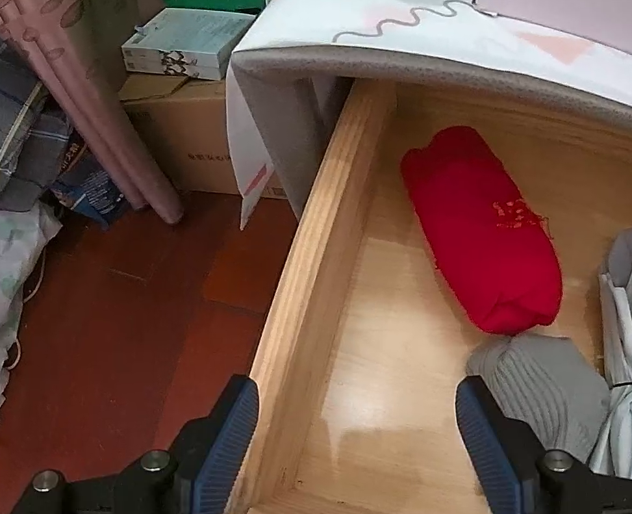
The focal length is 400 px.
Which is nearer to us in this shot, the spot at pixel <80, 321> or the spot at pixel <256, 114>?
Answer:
the spot at pixel <256, 114>
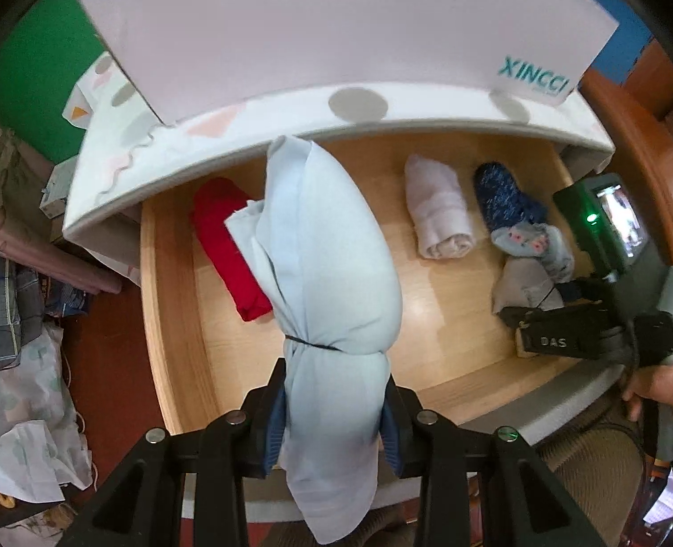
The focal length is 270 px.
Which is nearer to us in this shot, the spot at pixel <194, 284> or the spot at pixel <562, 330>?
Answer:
the spot at pixel <562, 330>
